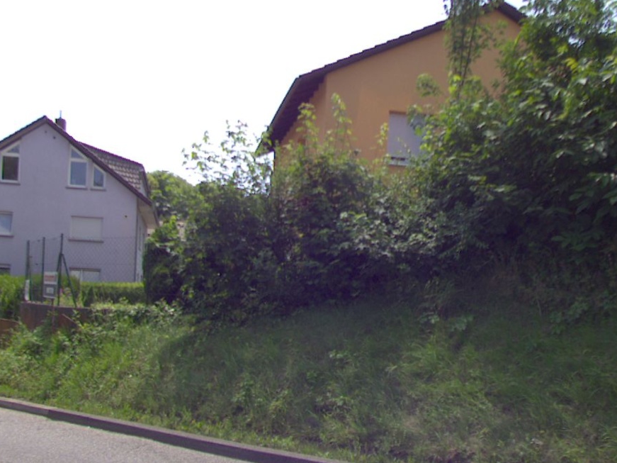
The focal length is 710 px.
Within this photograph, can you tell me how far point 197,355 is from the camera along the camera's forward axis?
10.1 metres

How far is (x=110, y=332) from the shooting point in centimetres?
1188

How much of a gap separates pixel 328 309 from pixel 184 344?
7.74 ft

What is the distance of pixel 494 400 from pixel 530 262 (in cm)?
226

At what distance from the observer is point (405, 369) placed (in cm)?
791

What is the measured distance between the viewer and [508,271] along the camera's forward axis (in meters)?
8.44

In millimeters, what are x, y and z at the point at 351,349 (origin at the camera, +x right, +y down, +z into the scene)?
(525, 1416, 8610)

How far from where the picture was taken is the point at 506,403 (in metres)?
6.80

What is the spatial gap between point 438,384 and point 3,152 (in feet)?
120

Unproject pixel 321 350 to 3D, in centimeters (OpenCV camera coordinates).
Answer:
(17, 148, 894)

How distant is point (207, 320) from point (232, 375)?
5.98 feet

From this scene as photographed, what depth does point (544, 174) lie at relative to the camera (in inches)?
367

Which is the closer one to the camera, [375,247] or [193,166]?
[375,247]

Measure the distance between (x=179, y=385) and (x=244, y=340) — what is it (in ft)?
3.57

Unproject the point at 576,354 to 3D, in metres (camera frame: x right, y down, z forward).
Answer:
(2.65, 1.18, 6.95)

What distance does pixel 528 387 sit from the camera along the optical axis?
689 cm

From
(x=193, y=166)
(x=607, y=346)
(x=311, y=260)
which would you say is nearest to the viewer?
(x=607, y=346)

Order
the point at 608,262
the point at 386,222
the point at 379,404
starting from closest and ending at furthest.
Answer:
the point at 379,404, the point at 608,262, the point at 386,222

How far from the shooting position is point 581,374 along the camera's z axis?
22.0 ft

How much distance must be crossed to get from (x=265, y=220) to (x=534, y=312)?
4.43 metres

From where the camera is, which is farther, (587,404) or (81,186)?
(81,186)

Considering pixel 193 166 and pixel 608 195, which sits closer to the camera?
pixel 608 195

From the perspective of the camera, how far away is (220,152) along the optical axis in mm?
11602
